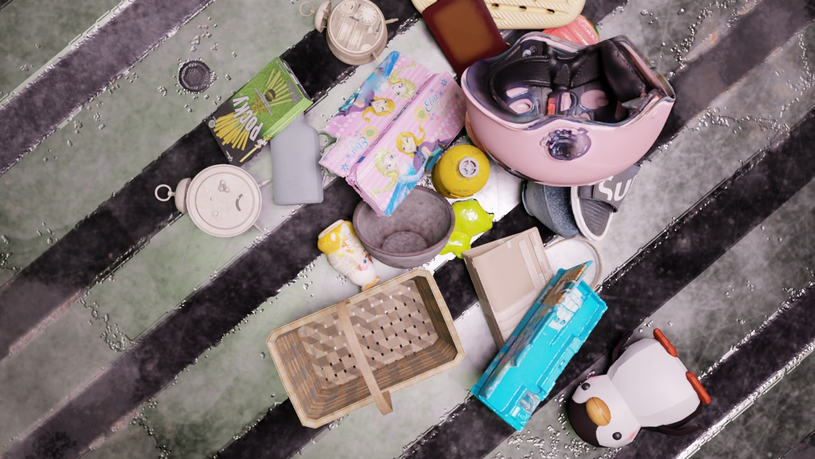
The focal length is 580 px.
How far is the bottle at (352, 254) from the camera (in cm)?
86.6
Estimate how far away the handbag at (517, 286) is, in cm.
87.9
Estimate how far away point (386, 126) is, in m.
0.799
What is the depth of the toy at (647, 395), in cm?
87.2
